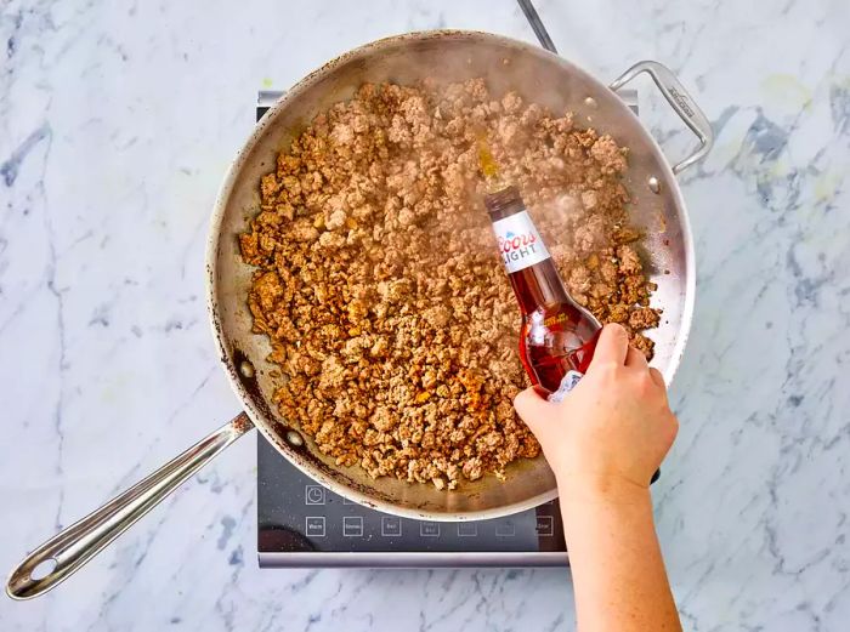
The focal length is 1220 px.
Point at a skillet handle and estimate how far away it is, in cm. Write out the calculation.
Position in the image: (115, 517)
Edges: (9, 595), (249, 420)
Size in the image = √((249 − 9)² + (595 − 420)²) = 297 px
Physical size ≈ 19.7 cm
Distance from the camera = focal length × physical size ÷ size in the image = 1220 × 19.7 ÷ 297 = 80.9 cm
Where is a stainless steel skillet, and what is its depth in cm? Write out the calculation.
Position in the image: (254, 352)
Edges: (11, 595), (662, 66)
Size in the image = √((662 − 11)² + (595 − 66)²) = 839 px
Physical size ≈ 61.7 cm
Distance from the camera = focal length × physical size ÷ size in the image = 1220 × 61.7 ÷ 839 = 89.7 cm
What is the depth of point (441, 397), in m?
0.89
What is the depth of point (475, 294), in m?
0.89
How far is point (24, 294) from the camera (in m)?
1.01
